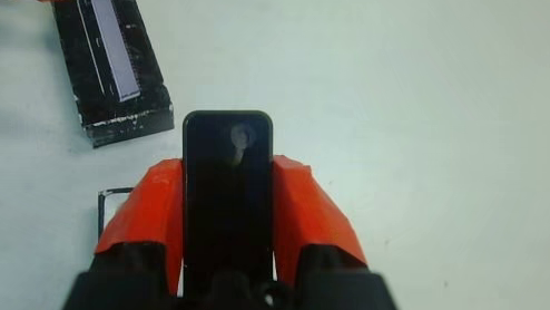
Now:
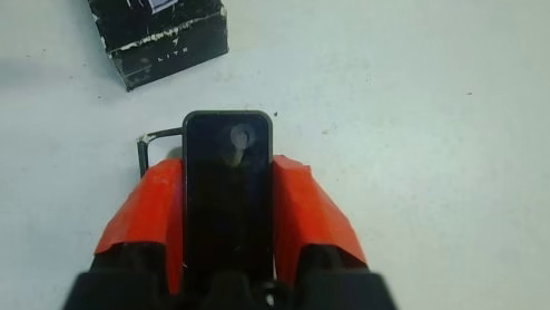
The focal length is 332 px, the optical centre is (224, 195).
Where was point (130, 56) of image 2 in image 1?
[100, 129]
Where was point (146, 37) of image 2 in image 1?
[113, 118]
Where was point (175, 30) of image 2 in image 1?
[135, 116]
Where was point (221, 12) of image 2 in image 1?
[169, 108]
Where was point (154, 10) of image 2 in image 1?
[121, 99]
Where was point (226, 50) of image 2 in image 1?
[172, 127]
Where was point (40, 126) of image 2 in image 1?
[19, 168]
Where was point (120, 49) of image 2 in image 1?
[93, 125]
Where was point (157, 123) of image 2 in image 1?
[115, 179]
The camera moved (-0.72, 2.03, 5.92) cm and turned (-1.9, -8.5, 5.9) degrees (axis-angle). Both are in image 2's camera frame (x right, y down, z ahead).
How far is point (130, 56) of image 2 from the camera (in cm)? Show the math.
Same point in image 1: (100, 129)
Lens distortion: small
Without the rotation = (100, 129) rotated by (1.9, 8.5, -5.9) degrees = (147, 131)
Shift in y = 131 - 56 = 75 px
Pixels from centre = 131 - 195 = -64 px
Depth = (focal length × move down - pixels from centre × move ahead) / shift = (332 × 2.03 - (-64) × 5.92) / 75 = (673.96 - (-378.88)) / 75 = 1052.84 / 75 = 14.0 cm
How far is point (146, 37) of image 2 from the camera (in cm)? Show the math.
Same point in image 1: (113, 118)
Lens distortion: small
Without the rotation = (113, 118) rotated by (1.9, 8.5, -5.9) degrees = (157, 119)
Shift in y = 119 - 37 = 82 px
Pixels from centre = 119 - 195 = -76 px
Depth = (focal length × move down - pixels from centre × move ahead) / shift = (332 × 2.03 - (-76) × 5.92) / 82 = (673.96 - (-449.92)) / 82 = 1123.88 / 82 = 13.7 cm
